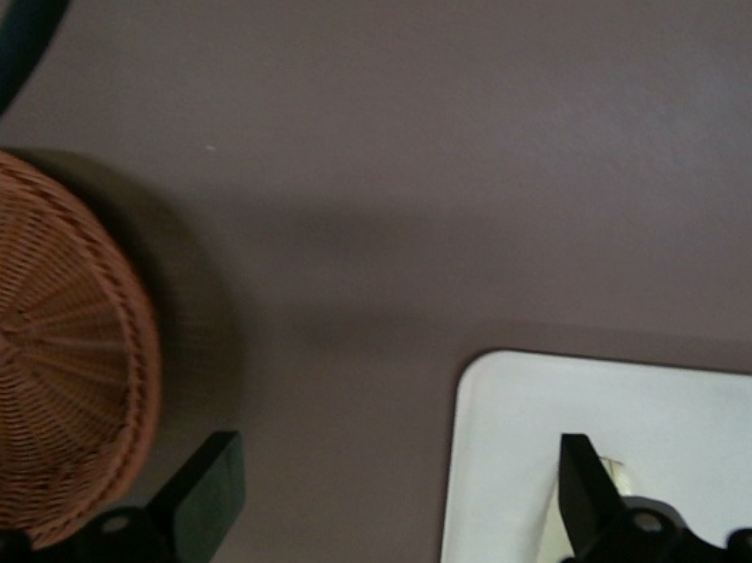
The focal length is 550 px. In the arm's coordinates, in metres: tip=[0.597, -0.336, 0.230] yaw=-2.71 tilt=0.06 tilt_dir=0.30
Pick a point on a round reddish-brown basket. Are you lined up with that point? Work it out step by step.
Round reddish-brown basket: pixel (75, 385)
Where the gripper would land: (447, 287)
Error right in the picture ≈ -0.273 m
Error up in the picture ≈ -0.068 m
Picture right, in the arm's axes = (cos(yaw), sin(yaw)) = (cos(-2.71), sin(-2.71)) = (-0.908, -0.418)
Picture up, in the arm's axes = (-sin(yaw), cos(yaw)) = (0.418, -0.908)
Move = error right * picture right + error up * picture up = -0.273 * (-0.908, -0.418) + (-0.068) * (0.418, -0.908) = (0.219, 0.176) m
Target = tip + move = (0.597, -0.336) + (0.219, 0.176) = (0.816, -0.160) m
Distance to move = sqrt(0.219^2 + 0.176^2) = 0.281 m
Lined up (within 0.02 m)? 0.281 >= 0.02, so no
